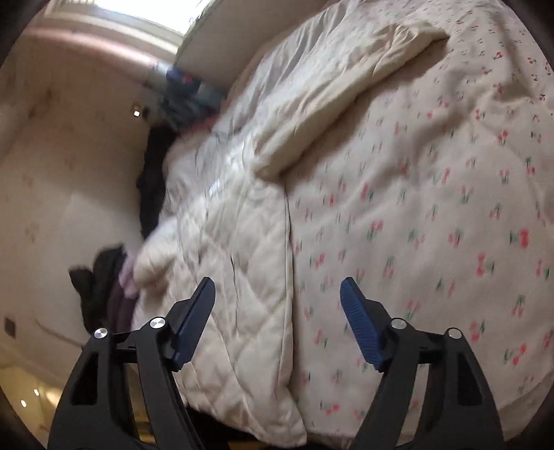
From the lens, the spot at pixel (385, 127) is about 19.7 centimeters away.
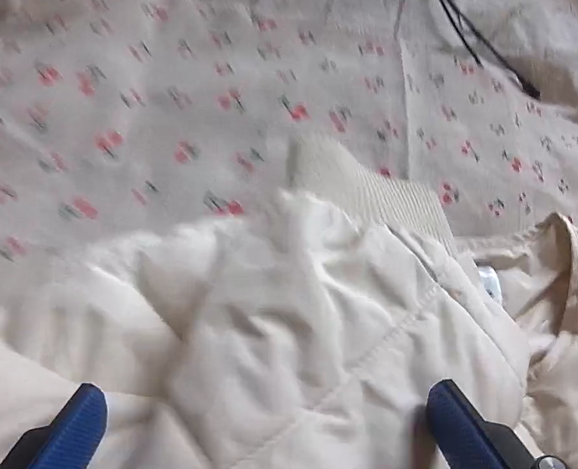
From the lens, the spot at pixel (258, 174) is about 17.5 centimeters away.
